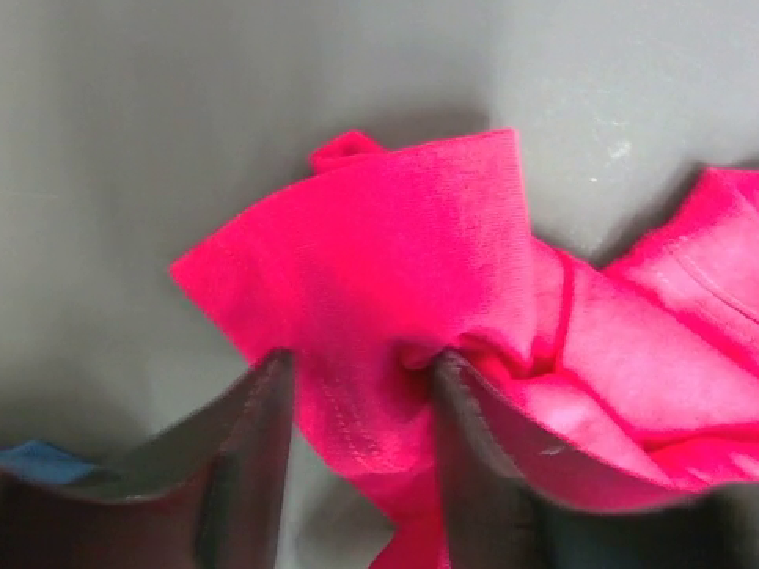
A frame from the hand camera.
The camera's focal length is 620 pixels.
From the end effector fingertips to the pink cloth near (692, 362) it is 8.3 cm.
